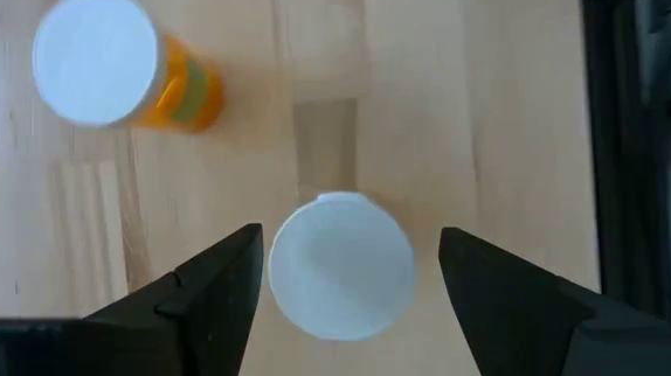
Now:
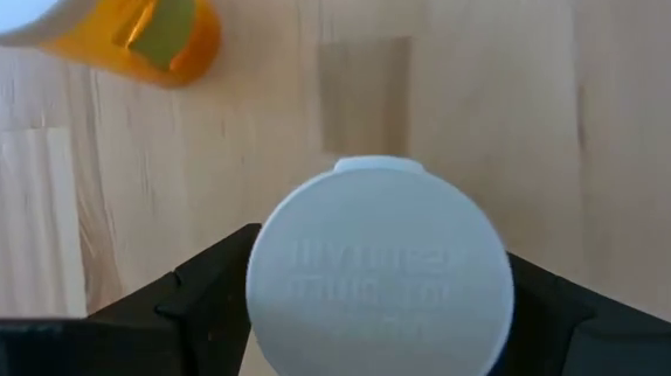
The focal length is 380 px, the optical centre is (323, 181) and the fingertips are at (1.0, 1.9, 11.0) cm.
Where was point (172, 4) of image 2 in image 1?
[194, 84]
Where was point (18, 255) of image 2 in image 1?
[76, 254]
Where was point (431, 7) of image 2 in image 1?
[373, 75]
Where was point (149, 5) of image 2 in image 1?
[175, 77]
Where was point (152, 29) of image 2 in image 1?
[185, 103]
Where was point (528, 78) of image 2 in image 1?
[439, 125]
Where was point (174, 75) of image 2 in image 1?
[193, 126]
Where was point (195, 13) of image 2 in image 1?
[208, 85]
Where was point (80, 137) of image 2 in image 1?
[123, 169]
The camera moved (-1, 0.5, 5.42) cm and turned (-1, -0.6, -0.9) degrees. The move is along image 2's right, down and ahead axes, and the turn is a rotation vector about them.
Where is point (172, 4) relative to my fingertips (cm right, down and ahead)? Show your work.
Match in image 1: (194, 84)
Lens distortion: small
Without the rotation = (194, 84) rotated by (1, 0.6, 0.9) degrees = (199, 75)
Parallax in y = 75 − 4 = 71 px
Pixels from centre = 75 − 181 = -106 px
Depth = (focal length × move down − pixels from centre × move ahead) ÷ parallax = (380 × 0.5 − (-106) × 5.42) ÷ 71 = (190 − (-574.52)) ÷ 71 = 764.52 ÷ 71 = 10.8 cm
Right of the camera = (x − centre x) × depth ÷ focal length = (172 − 323) × 10.8 ÷ 380 = -4.3 cm
Down from the camera = (y − centre y) × depth ÷ focal length = (4 − 181) × 10.8 ÷ 380 = -5.0 cm
From the fingertips = (right, down, depth) − fingertips = (-4.3, -5.0, 10.8) − (1.0, 1.9, 11.0) = (-5.3, -6.9, -0.2) cm
Between the fingers? no
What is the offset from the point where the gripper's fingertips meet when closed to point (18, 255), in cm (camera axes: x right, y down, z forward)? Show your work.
Match in image 1: (76, 254)
Lens distortion: small
Without the rotation = (76, 254) rotated by (1, 0.6, 0.9) degrees = (81, 243)
Parallax in x = 81 − 18 = 63 px
Pixels from centre = 81 − 323 = -242 px
Depth = (focal length × move right − pixels from centre × move ahead) ÷ parallax = (380 × (-1) − (-242) × 5.42) ÷ 63 = (-380 − (-1311.64)) ÷ 63 = 931.64 ÷ 63 = 14.8 cm
Right of the camera ≈ -12.1 cm
Down from the camera ≈ 2.9 cm
From the fingertips = (right, down, depth) − fingertips = (-12.1, 2.9, 14.8) − (1.0, 1.9, 11.0) = (-13.1, 1.0, 3.8) cm
Between the fingers? no
